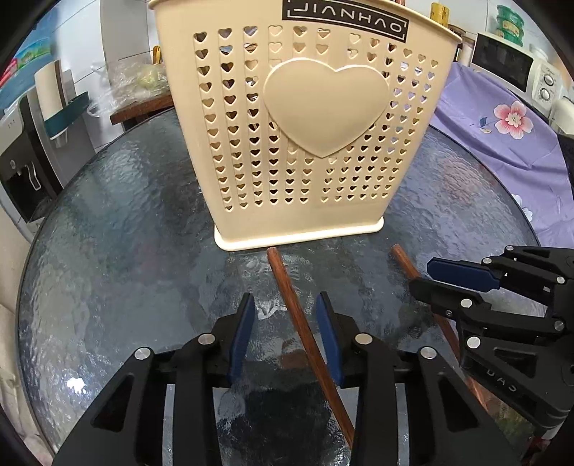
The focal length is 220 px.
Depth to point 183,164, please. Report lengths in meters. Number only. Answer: 0.226
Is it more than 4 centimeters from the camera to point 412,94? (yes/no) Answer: yes
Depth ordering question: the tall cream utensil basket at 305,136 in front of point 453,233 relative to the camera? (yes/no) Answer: yes
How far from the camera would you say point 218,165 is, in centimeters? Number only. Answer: 9.9
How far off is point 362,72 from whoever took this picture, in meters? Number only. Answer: 0.069
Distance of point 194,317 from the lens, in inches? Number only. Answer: 5.0
